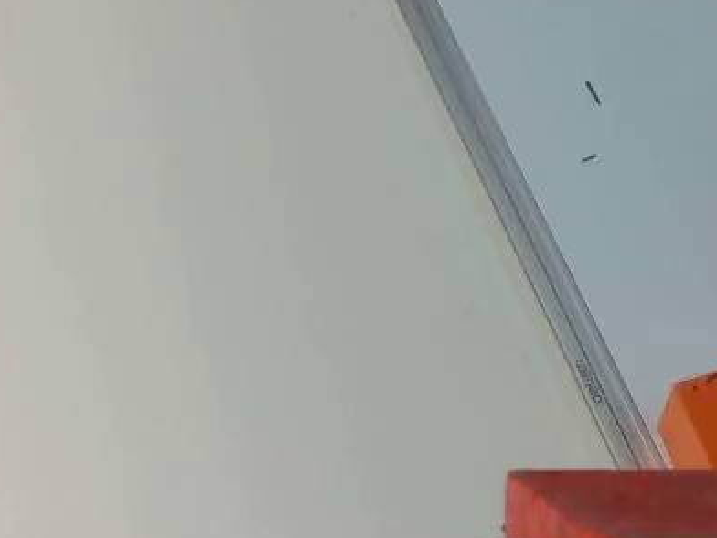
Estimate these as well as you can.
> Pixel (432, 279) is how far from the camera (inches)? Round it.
21 inches
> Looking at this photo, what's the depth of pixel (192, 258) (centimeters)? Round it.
55 centimeters
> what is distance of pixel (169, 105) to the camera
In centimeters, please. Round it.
60 centimeters
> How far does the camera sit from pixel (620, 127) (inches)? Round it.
22 inches
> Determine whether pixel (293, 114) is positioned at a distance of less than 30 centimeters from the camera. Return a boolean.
false
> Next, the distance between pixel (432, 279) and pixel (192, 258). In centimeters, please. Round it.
12 centimeters
